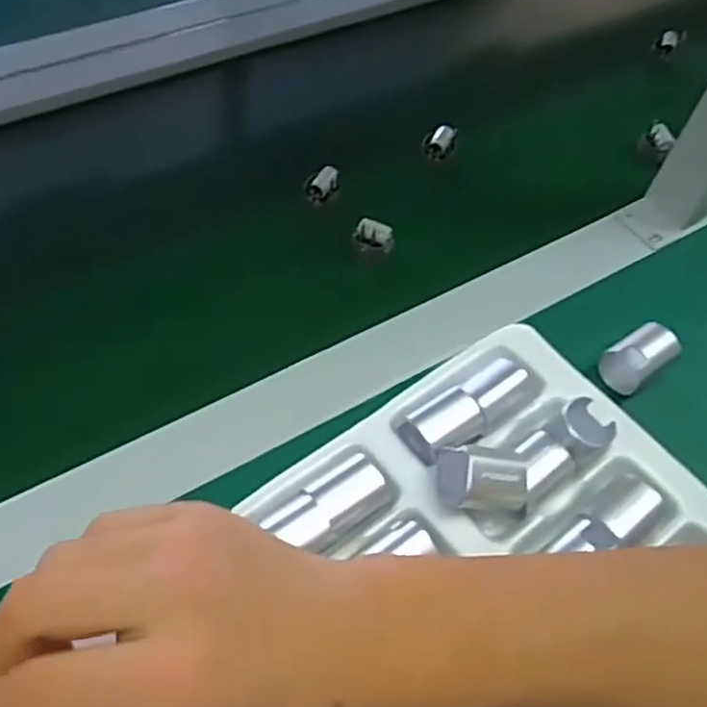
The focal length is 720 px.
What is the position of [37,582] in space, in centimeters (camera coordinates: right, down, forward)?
(-10.2, 7.3, 23.1)

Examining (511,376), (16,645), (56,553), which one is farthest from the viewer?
(511,376)

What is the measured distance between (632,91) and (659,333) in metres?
0.331

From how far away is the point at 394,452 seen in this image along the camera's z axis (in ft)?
1.247

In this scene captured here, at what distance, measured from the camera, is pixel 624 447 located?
0.396m

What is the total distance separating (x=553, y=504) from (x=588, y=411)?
0.180 feet

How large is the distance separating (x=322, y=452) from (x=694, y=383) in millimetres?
304

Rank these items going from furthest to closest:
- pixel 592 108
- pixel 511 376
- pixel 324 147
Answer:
pixel 324 147, pixel 592 108, pixel 511 376

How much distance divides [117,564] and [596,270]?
0.384 metres

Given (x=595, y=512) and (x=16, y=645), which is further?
(x=595, y=512)

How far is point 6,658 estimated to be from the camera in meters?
0.218

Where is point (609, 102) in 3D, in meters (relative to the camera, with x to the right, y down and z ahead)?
(0.237, -0.234, 0.666)

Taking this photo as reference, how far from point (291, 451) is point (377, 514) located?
57 mm

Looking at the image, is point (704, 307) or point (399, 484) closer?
point (399, 484)

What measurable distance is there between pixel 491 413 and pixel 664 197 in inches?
9.06

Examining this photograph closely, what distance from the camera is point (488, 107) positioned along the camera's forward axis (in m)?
0.766

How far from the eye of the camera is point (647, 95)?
2.097ft

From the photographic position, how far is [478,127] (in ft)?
2.467

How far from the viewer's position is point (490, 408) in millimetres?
393

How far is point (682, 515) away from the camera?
0.380m

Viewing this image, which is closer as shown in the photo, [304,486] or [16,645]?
[16,645]

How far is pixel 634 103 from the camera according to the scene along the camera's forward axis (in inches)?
25.39

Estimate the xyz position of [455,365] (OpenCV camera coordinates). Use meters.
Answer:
(0.057, 0.006, 0.413)
